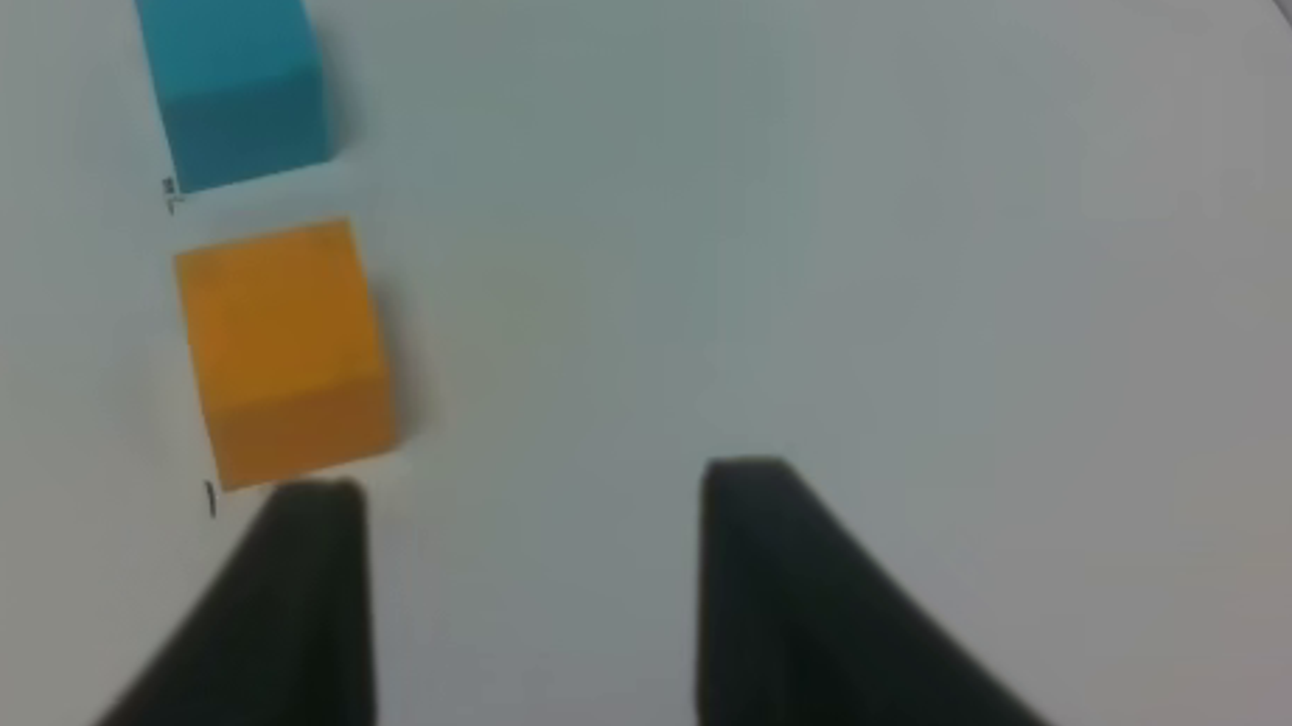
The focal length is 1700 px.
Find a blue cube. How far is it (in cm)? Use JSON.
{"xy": [231, 68], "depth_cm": 41.6}
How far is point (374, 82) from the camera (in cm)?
47.2
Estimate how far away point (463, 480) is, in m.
0.397
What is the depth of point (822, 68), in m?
0.478
